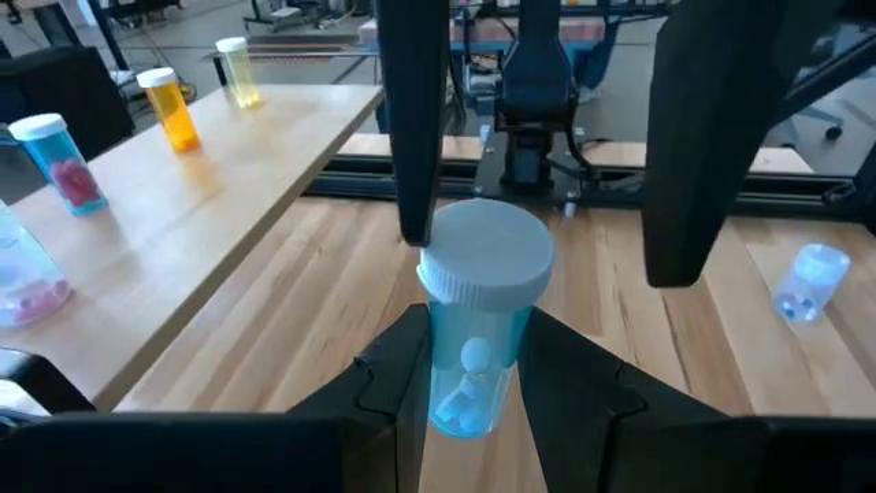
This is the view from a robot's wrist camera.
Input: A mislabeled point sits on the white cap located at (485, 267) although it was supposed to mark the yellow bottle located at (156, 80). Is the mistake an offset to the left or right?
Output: right
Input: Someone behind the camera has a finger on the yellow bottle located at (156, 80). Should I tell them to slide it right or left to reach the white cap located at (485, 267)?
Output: right
